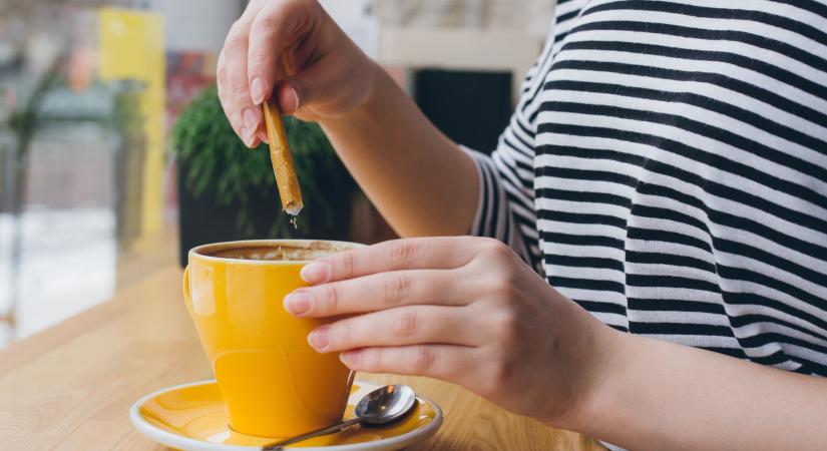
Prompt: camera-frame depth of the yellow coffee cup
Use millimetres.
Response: approximately 596 millimetres

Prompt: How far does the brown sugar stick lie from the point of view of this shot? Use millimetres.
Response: approximately 652 millimetres

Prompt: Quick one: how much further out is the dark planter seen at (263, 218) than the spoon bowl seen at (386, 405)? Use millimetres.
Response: approximately 456 millimetres

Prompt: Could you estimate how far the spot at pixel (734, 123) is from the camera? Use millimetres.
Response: approximately 695 millimetres

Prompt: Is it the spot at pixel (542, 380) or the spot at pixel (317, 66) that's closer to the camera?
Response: the spot at pixel (542, 380)

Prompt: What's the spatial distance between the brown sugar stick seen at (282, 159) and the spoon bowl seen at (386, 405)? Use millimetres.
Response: approximately 138 millimetres

